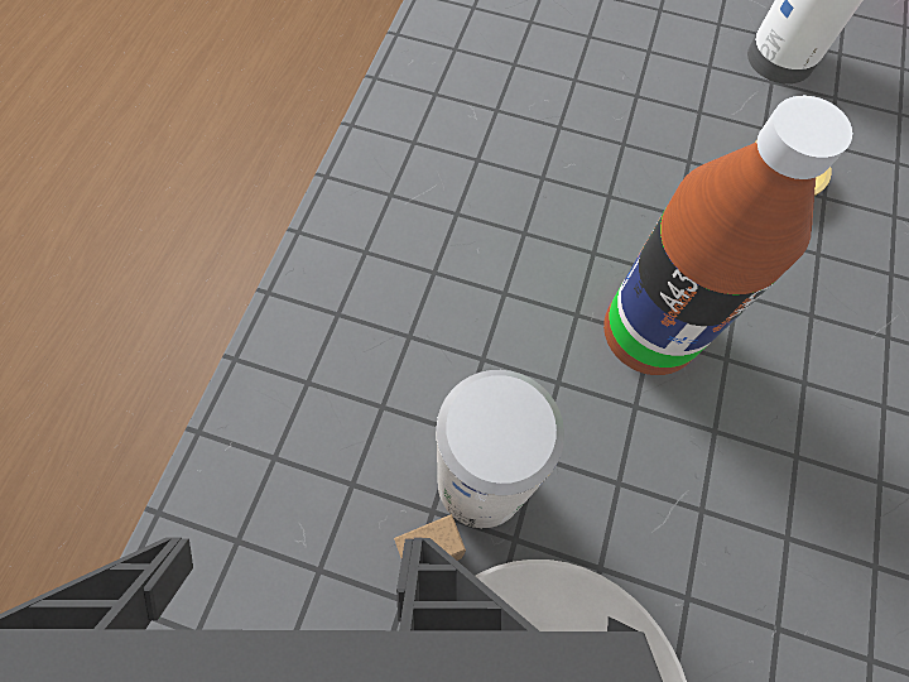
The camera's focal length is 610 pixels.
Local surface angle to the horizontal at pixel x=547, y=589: 39 degrees
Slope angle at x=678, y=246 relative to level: 90 degrees
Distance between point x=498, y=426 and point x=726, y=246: 5.1 inches
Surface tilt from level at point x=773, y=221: 64 degrees
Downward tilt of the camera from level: 67 degrees
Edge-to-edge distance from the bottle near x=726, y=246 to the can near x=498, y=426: 3.8 inches
